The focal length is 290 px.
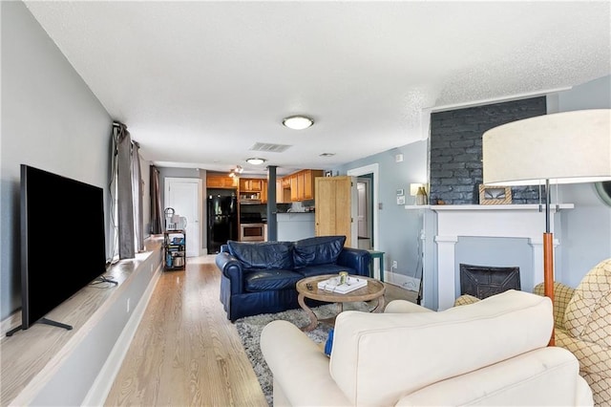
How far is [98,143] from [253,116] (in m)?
1.55

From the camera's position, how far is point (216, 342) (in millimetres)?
2588

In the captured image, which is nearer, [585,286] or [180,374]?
[585,286]

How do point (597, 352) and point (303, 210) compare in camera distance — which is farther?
point (303, 210)

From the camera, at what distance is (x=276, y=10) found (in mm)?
1505

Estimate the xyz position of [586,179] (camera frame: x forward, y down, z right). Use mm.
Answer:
(1448, -123, 1426)

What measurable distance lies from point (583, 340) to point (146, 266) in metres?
4.14

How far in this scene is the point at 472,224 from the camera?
2.98 meters

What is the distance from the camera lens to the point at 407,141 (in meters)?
4.40

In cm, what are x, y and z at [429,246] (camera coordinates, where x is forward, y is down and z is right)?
(319, 47, 138)

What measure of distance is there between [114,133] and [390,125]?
3262 millimetres

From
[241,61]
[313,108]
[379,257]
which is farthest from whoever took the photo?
[379,257]

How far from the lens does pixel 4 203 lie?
1.32 metres

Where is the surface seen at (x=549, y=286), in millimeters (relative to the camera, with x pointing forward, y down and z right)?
(1360, 393, 1162)

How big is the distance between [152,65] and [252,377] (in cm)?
236

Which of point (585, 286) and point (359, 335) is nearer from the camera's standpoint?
point (359, 335)

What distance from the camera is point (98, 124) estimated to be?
2.79m

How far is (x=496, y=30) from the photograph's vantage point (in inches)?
66.8

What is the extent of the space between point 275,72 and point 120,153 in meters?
2.17

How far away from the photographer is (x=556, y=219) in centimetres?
272

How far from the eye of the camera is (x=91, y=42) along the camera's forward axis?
1.78 meters

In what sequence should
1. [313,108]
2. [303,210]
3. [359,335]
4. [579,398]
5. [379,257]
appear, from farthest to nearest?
[303,210] → [379,257] → [313,108] → [579,398] → [359,335]

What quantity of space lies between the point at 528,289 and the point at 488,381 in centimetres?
260
